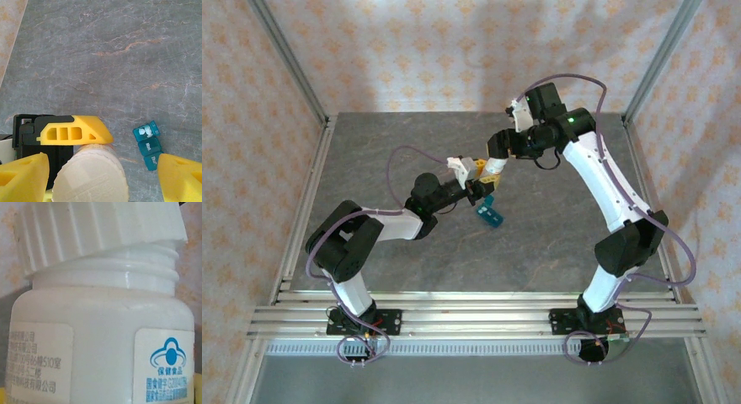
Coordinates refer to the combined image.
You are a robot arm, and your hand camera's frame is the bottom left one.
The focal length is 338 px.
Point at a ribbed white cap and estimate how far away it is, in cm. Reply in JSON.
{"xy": [101, 226], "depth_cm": 7.1}
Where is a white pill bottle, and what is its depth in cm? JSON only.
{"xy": [97, 357], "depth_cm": 6.6}
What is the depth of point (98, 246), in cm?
7.0
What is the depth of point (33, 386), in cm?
6.9
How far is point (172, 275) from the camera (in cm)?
7.8
